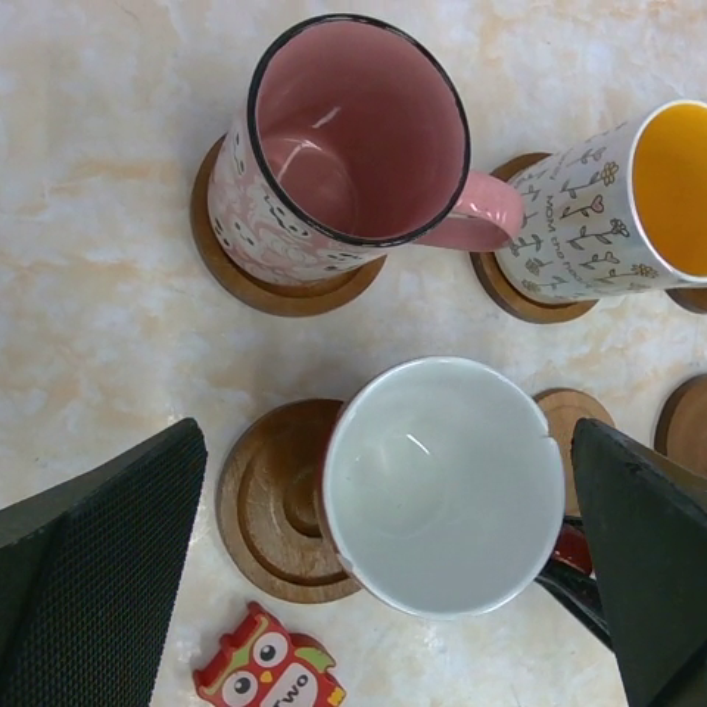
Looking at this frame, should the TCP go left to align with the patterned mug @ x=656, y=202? no
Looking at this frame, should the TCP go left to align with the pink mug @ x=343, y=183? yes
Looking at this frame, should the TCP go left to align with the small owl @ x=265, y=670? yes
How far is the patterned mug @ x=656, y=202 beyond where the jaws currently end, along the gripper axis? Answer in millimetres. Approx. 202 mm.
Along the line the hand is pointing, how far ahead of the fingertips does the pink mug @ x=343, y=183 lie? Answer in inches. Roughly 8.3 in ahead of the tips.
